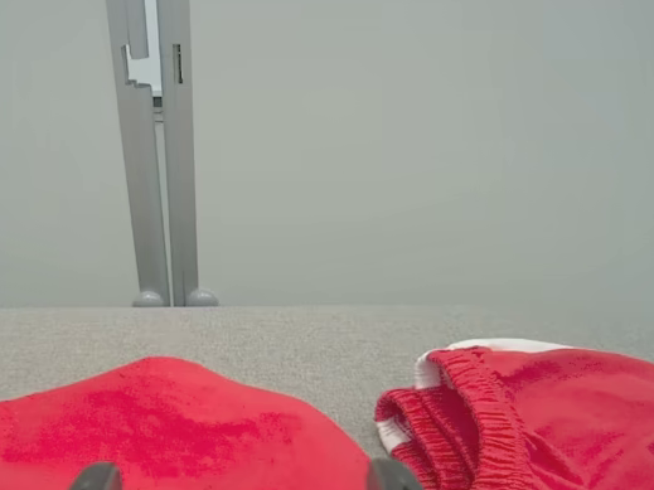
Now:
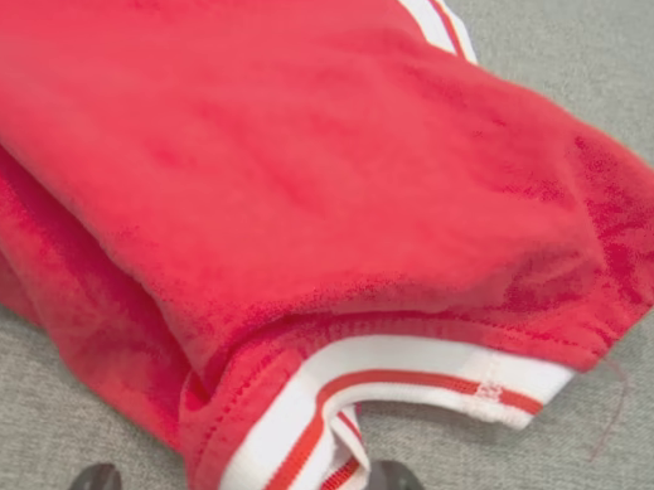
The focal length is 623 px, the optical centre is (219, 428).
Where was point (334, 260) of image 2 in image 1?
out of view
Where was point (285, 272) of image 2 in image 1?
out of view
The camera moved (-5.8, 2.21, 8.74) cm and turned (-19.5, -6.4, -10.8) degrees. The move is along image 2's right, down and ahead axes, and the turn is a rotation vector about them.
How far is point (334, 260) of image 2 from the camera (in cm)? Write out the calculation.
Match in image 1: out of view, so can't triangulate
Estimated depth ≈ 11.6 cm
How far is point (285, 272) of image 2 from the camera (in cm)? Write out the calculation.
Match in image 1: out of view, so can't triangulate
Estimated depth ≈ 11.3 cm
